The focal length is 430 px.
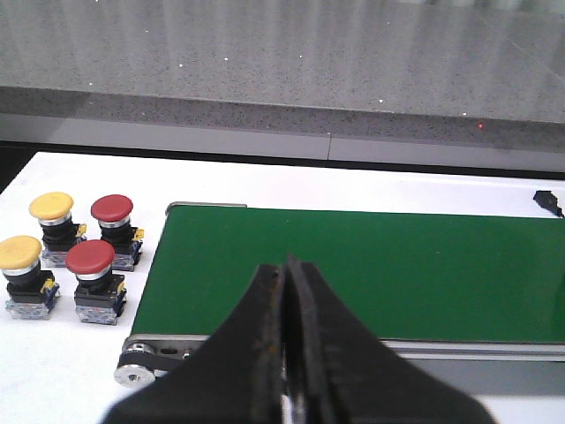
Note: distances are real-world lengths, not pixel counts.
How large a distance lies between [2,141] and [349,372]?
0.703m

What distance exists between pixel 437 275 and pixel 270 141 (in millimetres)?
314

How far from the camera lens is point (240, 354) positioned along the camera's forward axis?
0.233 ft

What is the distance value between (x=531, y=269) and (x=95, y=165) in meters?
0.535

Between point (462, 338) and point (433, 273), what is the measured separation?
6.4 cm

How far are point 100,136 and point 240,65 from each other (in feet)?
0.765

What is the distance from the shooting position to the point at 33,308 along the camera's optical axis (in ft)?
1.270

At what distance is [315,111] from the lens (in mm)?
574

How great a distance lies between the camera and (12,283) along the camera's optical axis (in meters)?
0.370

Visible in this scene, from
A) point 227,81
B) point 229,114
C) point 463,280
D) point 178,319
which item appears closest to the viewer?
point 178,319

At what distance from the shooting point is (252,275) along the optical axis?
0.368m

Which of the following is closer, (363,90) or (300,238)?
(300,238)

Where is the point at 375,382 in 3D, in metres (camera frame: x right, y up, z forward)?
(0.014, -0.028, 0.064)

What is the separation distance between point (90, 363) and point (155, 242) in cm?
15.1

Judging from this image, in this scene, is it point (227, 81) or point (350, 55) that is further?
point (350, 55)

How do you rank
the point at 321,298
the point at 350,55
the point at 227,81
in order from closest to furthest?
the point at 321,298 → the point at 227,81 → the point at 350,55

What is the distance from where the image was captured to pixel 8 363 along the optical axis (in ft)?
1.187

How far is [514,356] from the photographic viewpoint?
0.333m

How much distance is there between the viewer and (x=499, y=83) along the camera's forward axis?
0.664m

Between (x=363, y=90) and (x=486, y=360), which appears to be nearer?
(x=486, y=360)

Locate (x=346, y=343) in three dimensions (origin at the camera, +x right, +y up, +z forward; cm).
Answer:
(1.1, -2.6, 7.6)

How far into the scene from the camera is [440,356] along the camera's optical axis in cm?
33.3

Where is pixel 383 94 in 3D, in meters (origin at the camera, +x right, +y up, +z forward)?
(0.141, 0.138, 0.611)
